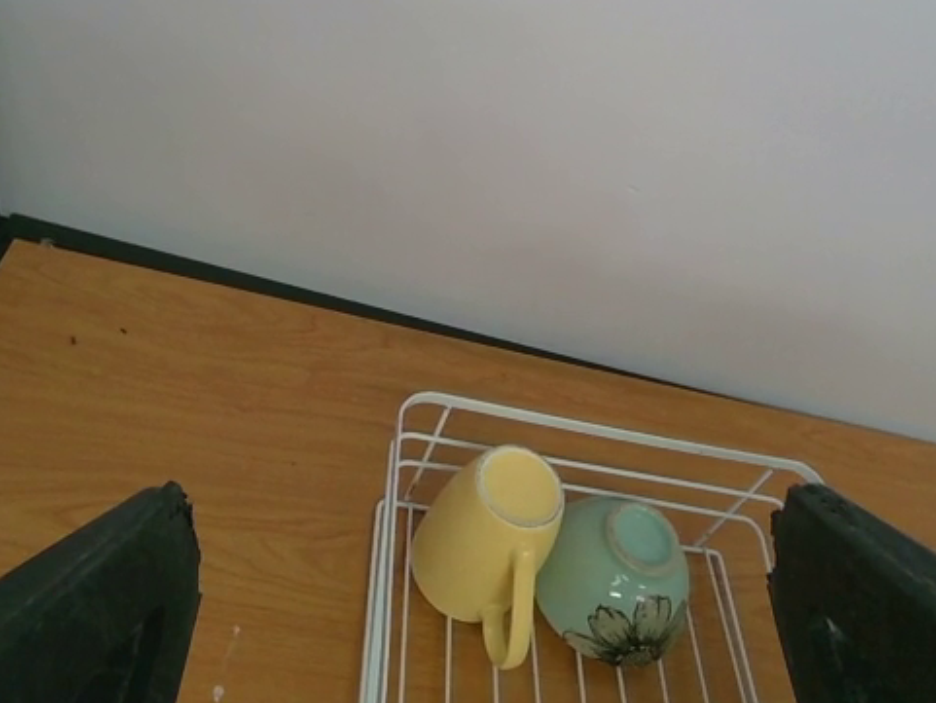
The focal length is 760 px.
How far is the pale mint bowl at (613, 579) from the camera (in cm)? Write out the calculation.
Real size ~ 10.4 cm
Opposite edges: (612, 499), (612, 665)
Size in pixels = 665 - 499 = 166 px
Depth = focal length * real size / size in pixels = 760 * 10.4 / 166 = 47.6 cm
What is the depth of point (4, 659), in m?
0.059
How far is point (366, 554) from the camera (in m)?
0.510
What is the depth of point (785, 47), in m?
0.463
